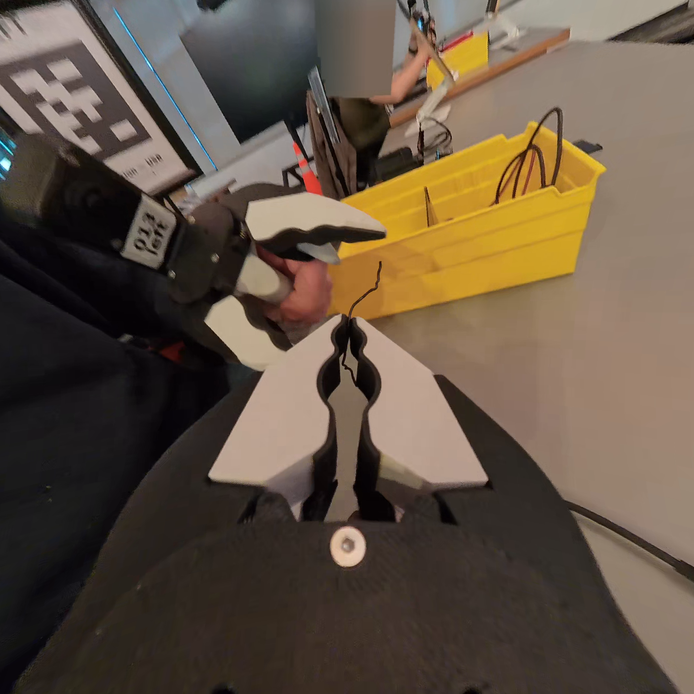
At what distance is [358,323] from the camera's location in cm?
12.3

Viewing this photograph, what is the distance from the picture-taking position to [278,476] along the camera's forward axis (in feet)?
0.212

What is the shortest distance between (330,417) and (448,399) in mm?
35

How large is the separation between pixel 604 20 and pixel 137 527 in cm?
564.5

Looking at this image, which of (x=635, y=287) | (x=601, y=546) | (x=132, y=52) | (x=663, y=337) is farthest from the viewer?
(x=132, y=52)

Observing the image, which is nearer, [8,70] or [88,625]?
[88,625]

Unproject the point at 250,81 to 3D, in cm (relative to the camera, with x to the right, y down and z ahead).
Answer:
(-99.6, -273.2, 300.1)

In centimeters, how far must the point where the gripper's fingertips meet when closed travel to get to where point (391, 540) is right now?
11.3

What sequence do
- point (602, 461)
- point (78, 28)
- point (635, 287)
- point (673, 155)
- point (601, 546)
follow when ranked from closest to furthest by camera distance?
1. point (601, 546)
2. point (602, 461)
3. point (635, 287)
4. point (673, 155)
5. point (78, 28)

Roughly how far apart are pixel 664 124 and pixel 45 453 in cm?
85.4

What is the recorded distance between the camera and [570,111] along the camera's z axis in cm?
64.1

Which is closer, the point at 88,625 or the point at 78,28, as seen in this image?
the point at 88,625

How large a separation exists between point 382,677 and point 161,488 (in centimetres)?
5.2

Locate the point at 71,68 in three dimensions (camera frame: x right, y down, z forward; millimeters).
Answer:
(-468, -473, 495)

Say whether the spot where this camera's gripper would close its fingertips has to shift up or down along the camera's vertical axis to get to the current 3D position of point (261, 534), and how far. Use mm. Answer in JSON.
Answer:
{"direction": "down", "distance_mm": 48}

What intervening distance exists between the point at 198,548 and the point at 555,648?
0.179 feet

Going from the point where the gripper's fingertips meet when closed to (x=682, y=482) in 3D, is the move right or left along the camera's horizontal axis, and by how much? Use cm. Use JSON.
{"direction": "right", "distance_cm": 19.1}

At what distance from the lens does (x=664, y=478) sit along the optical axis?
0.170 metres

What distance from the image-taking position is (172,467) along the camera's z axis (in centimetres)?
6.6

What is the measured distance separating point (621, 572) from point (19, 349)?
44.0 cm

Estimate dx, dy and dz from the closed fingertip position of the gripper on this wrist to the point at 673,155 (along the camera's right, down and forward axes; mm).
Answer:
(424, -235, 226)

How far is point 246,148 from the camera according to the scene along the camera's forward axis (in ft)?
14.363

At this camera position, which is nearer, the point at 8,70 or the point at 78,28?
the point at 8,70

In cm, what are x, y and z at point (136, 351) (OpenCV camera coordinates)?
(-25.9, 0.6, 35.8)

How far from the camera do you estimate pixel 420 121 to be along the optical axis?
1.197 meters

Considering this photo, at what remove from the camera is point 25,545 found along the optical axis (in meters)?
0.197

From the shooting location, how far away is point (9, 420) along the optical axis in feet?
0.716
